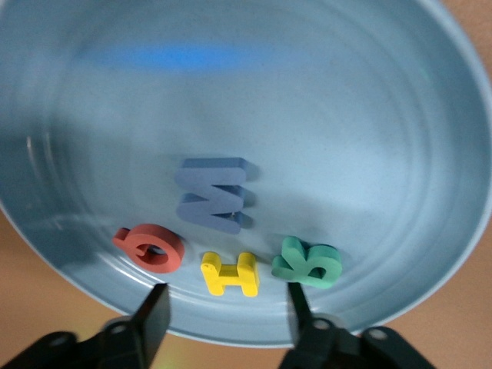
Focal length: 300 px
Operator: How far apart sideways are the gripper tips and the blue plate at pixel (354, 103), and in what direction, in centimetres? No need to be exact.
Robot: right 5
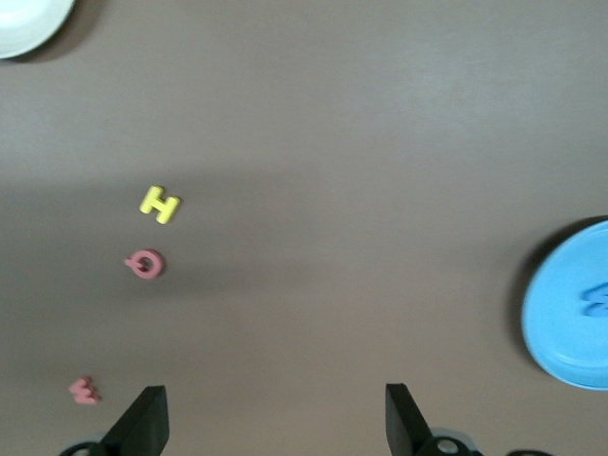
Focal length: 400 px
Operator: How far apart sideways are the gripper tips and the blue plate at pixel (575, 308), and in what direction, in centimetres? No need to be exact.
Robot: right 31
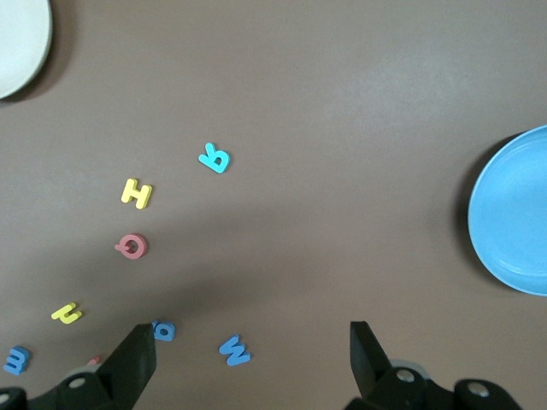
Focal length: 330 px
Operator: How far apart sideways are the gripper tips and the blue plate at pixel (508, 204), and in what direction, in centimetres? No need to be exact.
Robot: right 29
